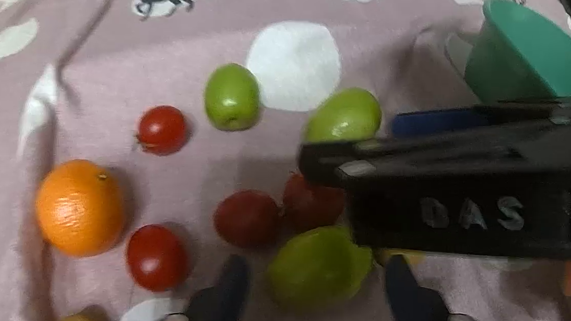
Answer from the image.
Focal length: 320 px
**Question:** Which is horizontally closer to the image's right edge, the orange at (79, 202) or the smaller green fruit at (320, 267)?
**Answer:** the smaller green fruit

**Question:** If tape were laid horizontally from the left edge of the picture, which would it reach using less tape, the orange at (79, 202) or the smaller green fruit at (320, 267)?
**Answer:** the orange

